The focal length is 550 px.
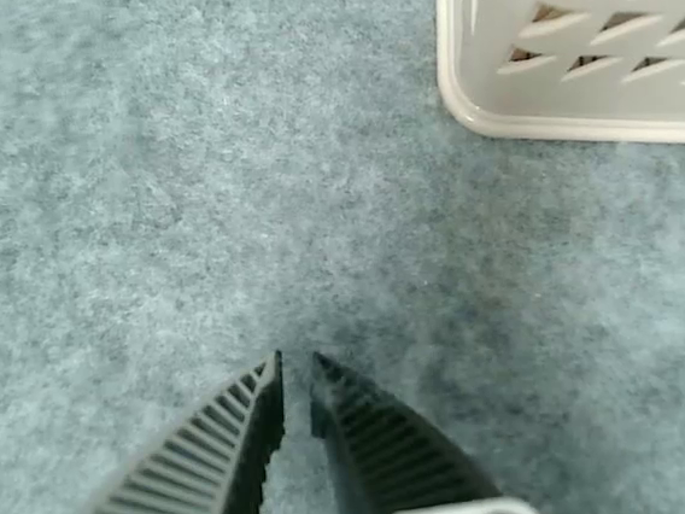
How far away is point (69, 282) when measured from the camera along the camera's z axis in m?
0.145

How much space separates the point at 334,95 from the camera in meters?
0.158

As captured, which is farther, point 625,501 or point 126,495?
point 625,501

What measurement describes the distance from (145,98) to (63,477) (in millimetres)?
104

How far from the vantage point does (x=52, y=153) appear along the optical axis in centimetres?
15.1

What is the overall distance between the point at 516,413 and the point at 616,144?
8.0 centimetres

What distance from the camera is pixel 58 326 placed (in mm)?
143

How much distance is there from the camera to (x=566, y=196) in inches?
6.08

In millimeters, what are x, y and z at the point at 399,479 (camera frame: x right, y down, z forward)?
(9, 35, 86)

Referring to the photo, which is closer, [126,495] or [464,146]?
[126,495]

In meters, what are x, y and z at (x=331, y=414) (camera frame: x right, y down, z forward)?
(-0.002, 0.030, 0.105)

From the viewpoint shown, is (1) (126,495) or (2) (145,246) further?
(2) (145,246)

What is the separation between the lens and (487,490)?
8.4 cm

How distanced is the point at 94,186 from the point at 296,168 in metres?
0.056

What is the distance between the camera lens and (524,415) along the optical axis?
14.4cm

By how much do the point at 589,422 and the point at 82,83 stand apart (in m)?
0.166

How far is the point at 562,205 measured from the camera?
6.06 inches
